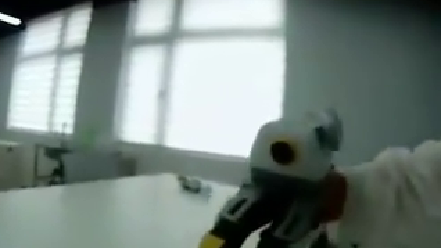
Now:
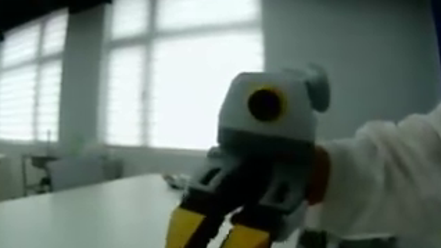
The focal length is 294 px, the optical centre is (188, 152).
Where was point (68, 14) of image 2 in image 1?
[92, 8]
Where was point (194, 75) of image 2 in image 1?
[214, 78]
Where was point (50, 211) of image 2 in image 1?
[61, 203]
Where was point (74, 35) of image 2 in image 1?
[96, 29]
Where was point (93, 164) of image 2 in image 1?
[107, 159]
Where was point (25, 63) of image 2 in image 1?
[45, 53]
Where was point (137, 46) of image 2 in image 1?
[160, 45]
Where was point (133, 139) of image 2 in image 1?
[149, 137]
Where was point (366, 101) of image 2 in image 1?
[384, 117]
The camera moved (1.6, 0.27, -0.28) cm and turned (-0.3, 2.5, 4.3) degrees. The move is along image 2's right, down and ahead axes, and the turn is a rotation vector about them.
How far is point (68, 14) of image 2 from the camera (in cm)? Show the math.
In image 1: (92, 8)
Lens distortion: too large to triangulate
Depth ≈ 312.9 cm
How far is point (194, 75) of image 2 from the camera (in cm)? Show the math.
In image 1: (214, 78)
Lens distortion: small
Without the rotation = (214, 78) rotated by (0.3, -2.5, -4.3) degrees = (195, 75)
Disparity in x = 195 − 194 = 1 px, too small to triangulate
Depth ≈ 259.7 cm
